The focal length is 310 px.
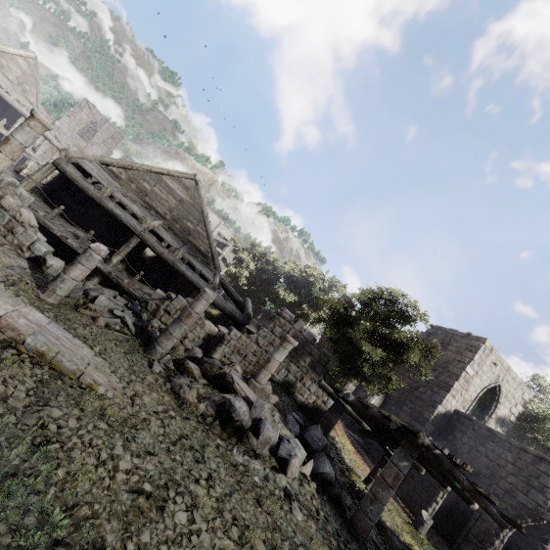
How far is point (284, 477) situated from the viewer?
8.12 m

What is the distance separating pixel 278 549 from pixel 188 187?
50.8ft

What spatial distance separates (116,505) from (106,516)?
0.25 meters

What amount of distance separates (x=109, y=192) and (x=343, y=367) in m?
13.4

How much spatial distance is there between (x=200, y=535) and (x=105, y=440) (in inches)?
90.5

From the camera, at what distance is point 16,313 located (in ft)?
21.3

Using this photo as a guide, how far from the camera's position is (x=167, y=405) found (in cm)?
792

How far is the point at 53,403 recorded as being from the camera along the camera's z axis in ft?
18.0

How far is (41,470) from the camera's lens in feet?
14.3

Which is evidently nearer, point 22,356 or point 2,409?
point 2,409

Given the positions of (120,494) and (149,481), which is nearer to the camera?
(120,494)

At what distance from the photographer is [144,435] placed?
637cm

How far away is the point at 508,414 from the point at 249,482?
69.0 ft

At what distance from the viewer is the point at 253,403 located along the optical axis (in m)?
9.53

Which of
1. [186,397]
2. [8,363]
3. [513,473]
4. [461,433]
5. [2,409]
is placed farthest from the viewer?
[461,433]

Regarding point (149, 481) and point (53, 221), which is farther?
point (53, 221)

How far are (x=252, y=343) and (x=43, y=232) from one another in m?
11.3

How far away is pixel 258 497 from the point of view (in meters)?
6.95

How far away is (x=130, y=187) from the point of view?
16148 millimetres

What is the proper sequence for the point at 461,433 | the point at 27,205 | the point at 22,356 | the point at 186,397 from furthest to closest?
the point at 461,433
the point at 27,205
the point at 186,397
the point at 22,356

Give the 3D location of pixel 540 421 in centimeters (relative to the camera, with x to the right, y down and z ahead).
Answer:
(1779, 982, 2167)

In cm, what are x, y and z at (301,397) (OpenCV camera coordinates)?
(122, 571, 1463)

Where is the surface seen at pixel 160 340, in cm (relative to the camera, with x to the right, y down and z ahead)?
(-366, 208, 989)
